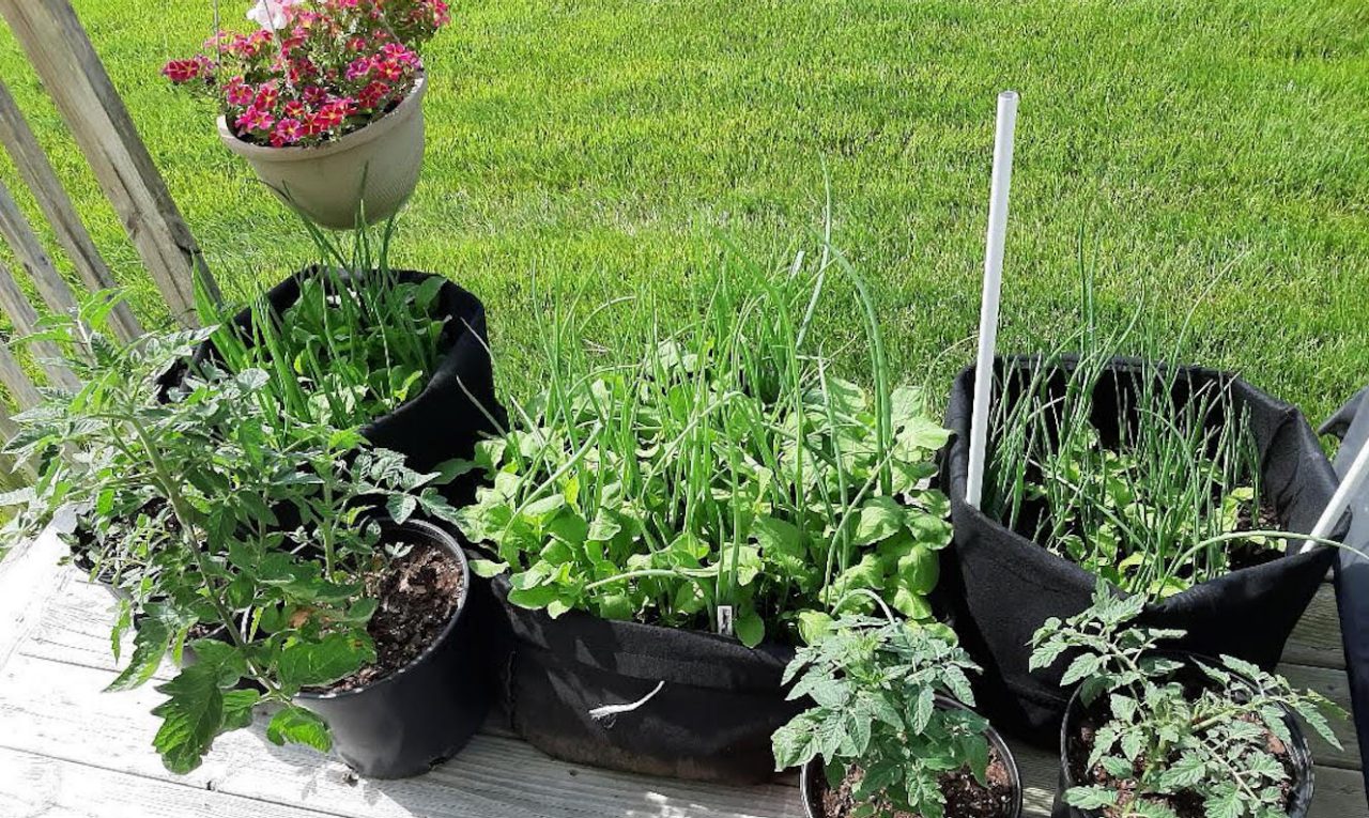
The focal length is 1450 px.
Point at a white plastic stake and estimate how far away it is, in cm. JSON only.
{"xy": [990, 288], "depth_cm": 136.4}
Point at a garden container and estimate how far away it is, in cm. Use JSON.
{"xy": [1060, 587], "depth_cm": 138.3}
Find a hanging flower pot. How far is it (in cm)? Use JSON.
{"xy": [345, 166], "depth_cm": 183.6}
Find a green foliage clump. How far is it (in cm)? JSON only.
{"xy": [717, 475], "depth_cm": 154.9}
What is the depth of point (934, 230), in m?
2.54
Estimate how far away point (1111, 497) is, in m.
1.52
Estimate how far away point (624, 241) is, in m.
2.57
